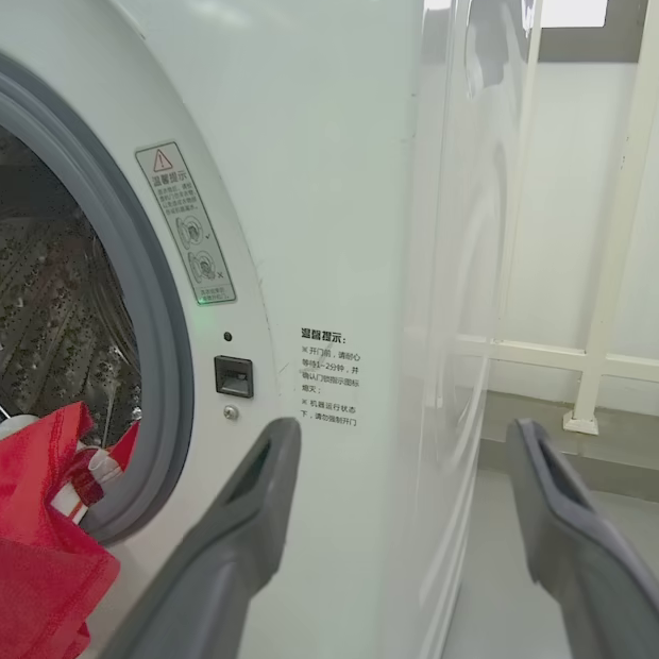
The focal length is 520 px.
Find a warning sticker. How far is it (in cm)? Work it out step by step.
Pixel: (162, 159)
Endpoints: (155, 145), (221, 302)
Apparent span = √((221 - 155)² + (302 - 145)²) = 170 px
Real span ≈ 8.3 cm
Depth = focal length · real span / apparent span = 520 · 8.3 / 170 = 25.4 cm
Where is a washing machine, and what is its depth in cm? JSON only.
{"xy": [115, 188], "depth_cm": 27.2}
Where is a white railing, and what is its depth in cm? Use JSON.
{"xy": [592, 361], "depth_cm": 104.3}
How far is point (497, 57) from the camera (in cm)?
32.9
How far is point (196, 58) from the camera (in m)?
0.216
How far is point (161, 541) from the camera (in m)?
0.346
